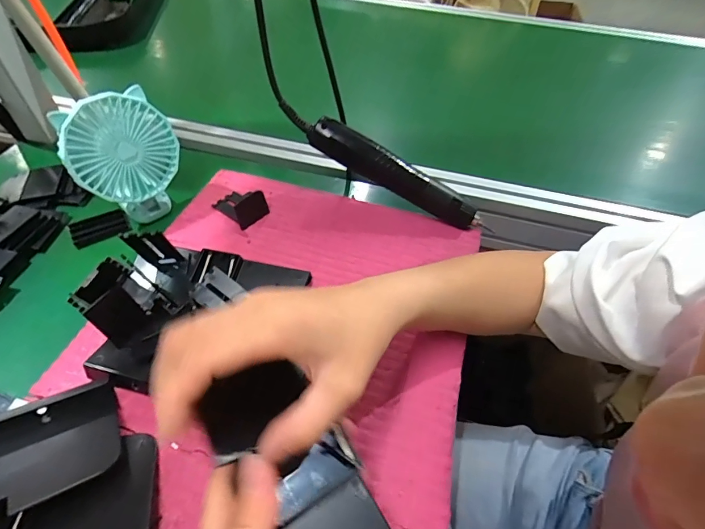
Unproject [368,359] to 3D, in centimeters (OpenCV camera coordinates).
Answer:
(0.9, 5.1, 21.5)

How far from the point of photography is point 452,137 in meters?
1.259

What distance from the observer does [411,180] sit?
42.8cm

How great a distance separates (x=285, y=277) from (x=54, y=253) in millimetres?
246

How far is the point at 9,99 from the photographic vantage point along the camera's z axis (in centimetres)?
48.5

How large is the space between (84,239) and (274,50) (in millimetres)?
979

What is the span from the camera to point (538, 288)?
0.347m

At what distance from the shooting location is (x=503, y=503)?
45.4 centimetres

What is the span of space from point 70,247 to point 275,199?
21.6 centimetres

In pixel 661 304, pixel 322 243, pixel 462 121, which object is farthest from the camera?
pixel 462 121

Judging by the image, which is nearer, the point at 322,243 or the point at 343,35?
the point at 322,243

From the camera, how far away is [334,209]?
1.492 ft

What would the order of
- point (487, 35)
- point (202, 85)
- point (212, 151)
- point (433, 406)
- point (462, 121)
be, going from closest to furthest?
point (433, 406), point (212, 151), point (487, 35), point (462, 121), point (202, 85)

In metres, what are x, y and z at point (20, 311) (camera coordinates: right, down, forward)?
(-0.306, 0.043, 0.366)

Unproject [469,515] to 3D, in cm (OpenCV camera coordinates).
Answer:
(14.0, 29.8, 47.4)

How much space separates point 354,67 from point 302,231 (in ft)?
2.807

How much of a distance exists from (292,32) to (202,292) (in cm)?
101.2

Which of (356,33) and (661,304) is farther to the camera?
(356,33)

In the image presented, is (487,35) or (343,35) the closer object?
(487,35)

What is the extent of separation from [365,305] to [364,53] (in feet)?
3.291

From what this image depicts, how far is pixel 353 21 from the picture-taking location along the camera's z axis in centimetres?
93.6

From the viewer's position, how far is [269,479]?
0.188 meters

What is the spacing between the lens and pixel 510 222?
1.662 feet
